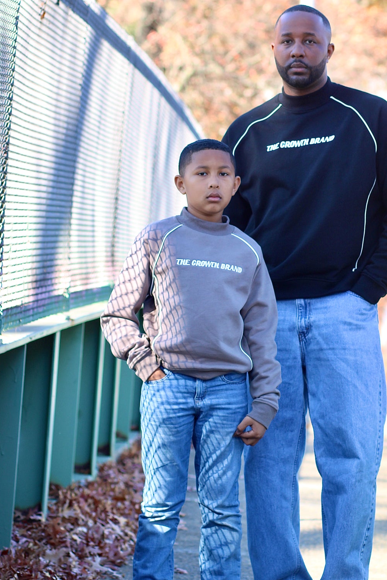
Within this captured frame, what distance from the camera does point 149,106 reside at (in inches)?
649

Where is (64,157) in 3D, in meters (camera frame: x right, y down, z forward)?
(-0.70, -0.72, 10.62)

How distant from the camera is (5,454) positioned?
8.87 m

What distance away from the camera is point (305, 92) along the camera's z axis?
7.75 meters

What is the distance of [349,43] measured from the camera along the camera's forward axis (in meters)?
39.2

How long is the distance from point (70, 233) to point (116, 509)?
63.3 inches

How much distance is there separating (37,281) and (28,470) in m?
1.01

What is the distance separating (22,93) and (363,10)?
32.1 m

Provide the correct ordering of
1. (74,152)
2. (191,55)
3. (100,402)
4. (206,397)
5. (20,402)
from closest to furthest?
(206,397) < (20,402) < (74,152) < (100,402) < (191,55)

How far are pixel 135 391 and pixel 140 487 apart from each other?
14.5 ft

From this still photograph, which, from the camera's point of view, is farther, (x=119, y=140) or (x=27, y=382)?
(x=119, y=140)

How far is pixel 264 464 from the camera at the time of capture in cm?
765

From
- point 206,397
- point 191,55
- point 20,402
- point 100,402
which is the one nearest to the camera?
point 206,397

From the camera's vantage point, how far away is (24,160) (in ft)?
29.7

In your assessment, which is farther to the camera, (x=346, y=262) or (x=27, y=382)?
(x=27, y=382)

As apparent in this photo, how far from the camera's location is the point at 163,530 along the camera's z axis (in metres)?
7.22

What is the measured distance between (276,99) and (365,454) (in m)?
1.57

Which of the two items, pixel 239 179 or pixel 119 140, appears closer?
pixel 239 179

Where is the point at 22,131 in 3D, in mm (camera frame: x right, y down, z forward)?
(-780, -723, 8905)

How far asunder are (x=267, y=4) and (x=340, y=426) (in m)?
29.4

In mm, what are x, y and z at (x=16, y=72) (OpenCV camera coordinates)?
(-778, -956, 8566)

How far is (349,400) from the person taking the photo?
7.38m

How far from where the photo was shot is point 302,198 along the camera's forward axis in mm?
7603
